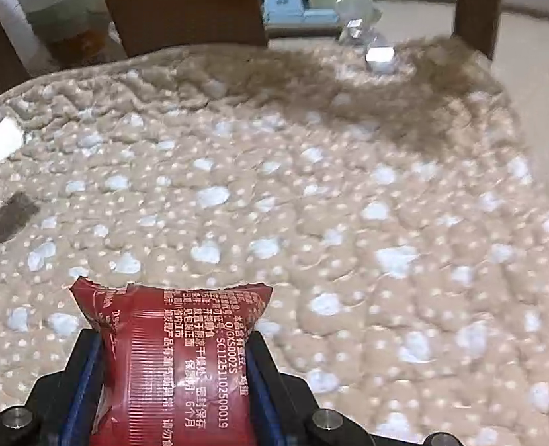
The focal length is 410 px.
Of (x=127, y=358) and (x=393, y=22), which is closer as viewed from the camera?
(x=127, y=358)

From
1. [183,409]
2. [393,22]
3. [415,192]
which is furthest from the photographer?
[393,22]

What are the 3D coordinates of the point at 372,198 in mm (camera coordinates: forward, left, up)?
(189, -47, 11)

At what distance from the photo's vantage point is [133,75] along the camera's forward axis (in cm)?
23.8

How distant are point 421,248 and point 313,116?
0.345 ft

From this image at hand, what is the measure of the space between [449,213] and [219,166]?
0.12 m

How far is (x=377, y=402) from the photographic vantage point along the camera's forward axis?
129mm

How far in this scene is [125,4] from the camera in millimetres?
208

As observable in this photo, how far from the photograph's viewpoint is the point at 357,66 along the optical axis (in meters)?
0.26

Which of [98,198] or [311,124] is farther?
[311,124]

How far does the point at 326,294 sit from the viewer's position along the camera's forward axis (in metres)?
0.16

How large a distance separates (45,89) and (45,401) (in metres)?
0.24

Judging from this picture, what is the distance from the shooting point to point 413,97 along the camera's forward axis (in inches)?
9.29

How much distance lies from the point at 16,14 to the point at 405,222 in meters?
1.67

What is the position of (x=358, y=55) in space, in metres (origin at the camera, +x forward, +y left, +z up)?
(0.259, -0.063, 0.113)

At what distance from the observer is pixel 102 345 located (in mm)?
95

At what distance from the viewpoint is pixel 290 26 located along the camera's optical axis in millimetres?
1081

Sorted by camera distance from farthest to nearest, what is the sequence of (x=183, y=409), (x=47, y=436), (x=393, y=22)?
1. (x=393, y=22)
2. (x=183, y=409)
3. (x=47, y=436)

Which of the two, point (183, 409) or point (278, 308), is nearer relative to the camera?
point (183, 409)

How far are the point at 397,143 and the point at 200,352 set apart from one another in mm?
165

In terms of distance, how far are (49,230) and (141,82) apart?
113mm

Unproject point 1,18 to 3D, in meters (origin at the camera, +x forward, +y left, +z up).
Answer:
(1.119, 0.956, 0.792)

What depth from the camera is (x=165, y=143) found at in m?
0.23
